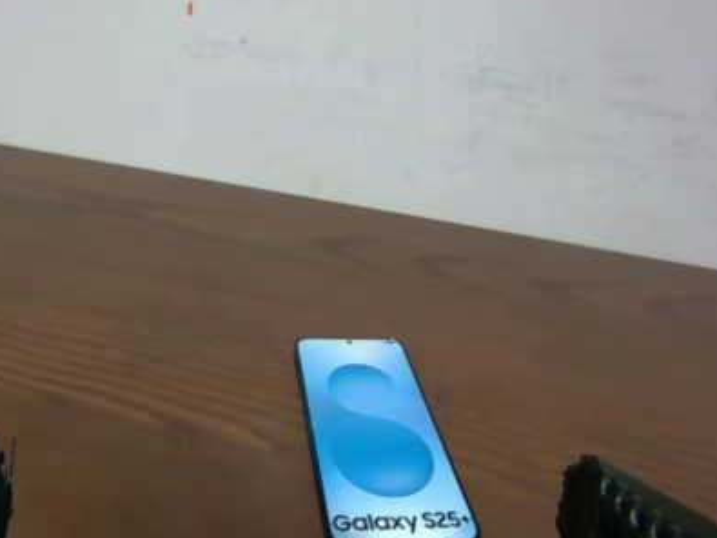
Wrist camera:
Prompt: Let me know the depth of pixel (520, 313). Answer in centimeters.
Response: About 49.1 cm.

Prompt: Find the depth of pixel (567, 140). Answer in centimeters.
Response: About 58.7 cm.

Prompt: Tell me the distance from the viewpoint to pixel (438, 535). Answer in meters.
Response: About 0.281 m.

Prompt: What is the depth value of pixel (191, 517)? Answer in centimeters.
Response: About 27.0 cm.

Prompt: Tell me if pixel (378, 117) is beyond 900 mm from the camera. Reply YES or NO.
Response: NO.

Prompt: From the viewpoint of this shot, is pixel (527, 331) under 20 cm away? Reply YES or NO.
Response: NO.

